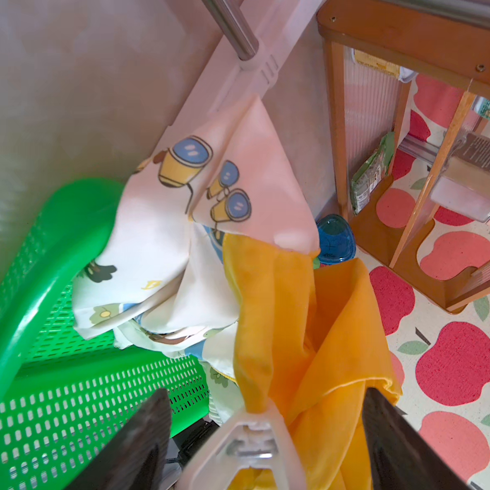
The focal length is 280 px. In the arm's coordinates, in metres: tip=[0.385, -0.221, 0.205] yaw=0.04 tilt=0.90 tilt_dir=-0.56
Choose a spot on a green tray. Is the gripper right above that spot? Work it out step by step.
Green tray: pixel (42, 394)
Going straight down, the gripper lands at: (137, 251)
Offset right in the picture ≈ -0.122 m
Offset up in the picture ≈ -0.180 m
Picture right, in the arm's axes = (cos(yaw), sin(yaw)) = (cos(0.04), sin(0.04)) = (0.999, 0.040)
Picture up, in the arm's axes = (-sin(yaw), cos(yaw)) = (-0.040, 0.999)
Move = offset right × picture right + offset up × picture up = -0.122 × (0.999, 0.040) + (-0.180) × (-0.040, 0.999) = (-0.115, -0.185) m
New position = tip + move = (0.385, -0.221) + (-0.115, -0.185) = (0.270, -0.406) m
Length of the move = √((-0.115)² + (-0.185)²) = 0.218 m
Lined up (within 0.02 m)? 0.218 ≥ 0.02, so no
